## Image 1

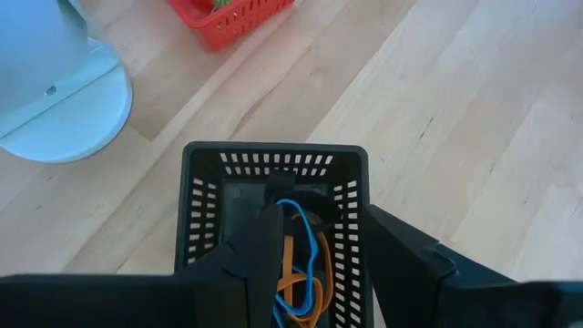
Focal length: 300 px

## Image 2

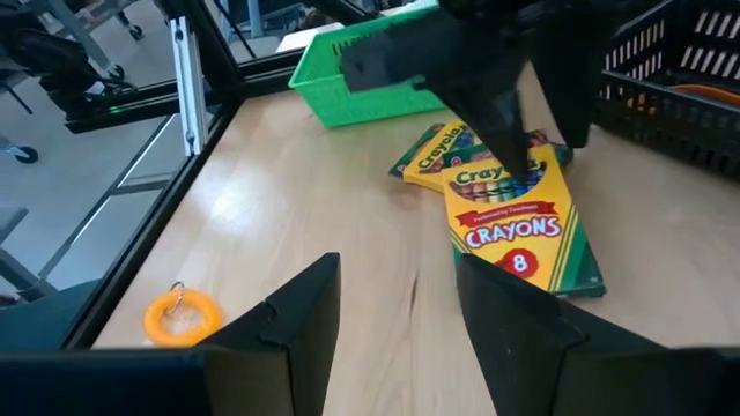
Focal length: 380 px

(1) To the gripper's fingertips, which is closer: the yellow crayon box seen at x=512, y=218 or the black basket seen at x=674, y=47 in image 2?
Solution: the yellow crayon box
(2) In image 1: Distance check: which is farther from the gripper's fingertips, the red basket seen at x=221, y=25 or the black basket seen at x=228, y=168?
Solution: the red basket
